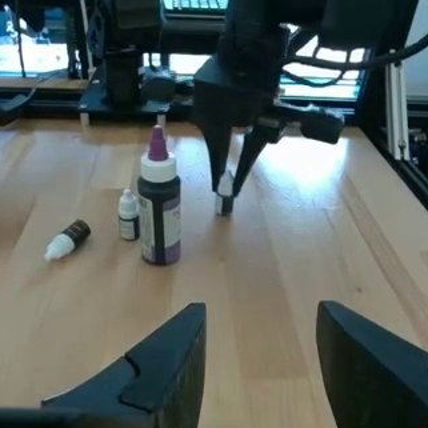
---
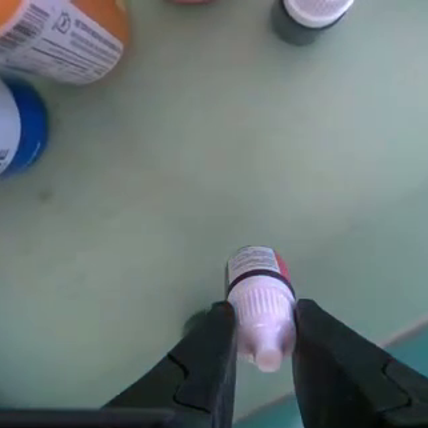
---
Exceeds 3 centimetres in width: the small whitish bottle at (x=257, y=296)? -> nope
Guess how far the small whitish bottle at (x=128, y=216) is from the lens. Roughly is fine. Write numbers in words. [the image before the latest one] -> thirty-nine centimetres
